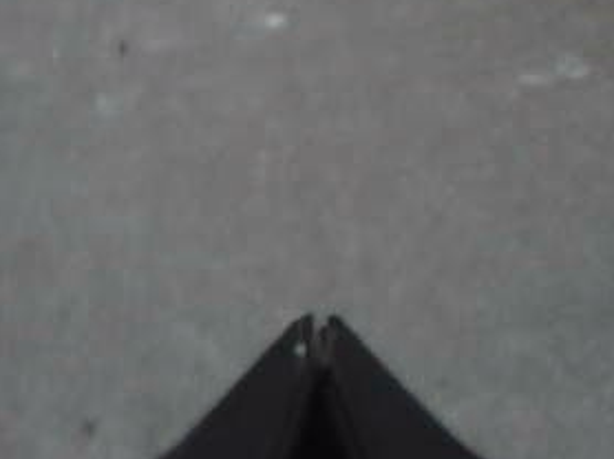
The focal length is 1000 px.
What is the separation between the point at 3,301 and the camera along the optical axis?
33.8 cm

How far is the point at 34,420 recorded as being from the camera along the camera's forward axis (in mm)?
294

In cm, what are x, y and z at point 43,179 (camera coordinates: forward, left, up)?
(39.5, 10.4, 2.0)

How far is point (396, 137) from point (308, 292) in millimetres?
99

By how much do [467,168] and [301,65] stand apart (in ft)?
0.37

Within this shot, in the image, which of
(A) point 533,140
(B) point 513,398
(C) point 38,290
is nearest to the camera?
(B) point 513,398

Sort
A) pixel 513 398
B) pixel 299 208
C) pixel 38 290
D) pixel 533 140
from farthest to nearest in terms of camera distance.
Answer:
pixel 533 140 > pixel 299 208 > pixel 38 290 > pixel 513 398

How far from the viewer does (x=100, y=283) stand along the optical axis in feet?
1.12

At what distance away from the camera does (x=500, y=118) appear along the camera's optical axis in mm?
410

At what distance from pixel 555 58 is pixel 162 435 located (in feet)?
0.85

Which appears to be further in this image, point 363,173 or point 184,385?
point 363,173

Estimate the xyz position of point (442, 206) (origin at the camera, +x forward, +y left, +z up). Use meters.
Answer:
(0.363, -0.049, 0.008)

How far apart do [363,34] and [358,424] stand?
15.69 inches

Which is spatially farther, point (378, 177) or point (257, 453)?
point (378, 177)

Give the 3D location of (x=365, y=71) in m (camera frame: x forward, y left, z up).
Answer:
(0.450, -0.027, 0.072)

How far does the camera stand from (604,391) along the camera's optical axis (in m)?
0.29

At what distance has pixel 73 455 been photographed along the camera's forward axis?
0.928 feet

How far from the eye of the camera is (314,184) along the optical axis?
1.246ft

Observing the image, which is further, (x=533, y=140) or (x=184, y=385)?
(x=533, y=140)

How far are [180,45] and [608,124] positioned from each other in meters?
0.21

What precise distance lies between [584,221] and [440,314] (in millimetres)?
71

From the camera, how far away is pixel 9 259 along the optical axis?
35.5cm

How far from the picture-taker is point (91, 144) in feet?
1.36
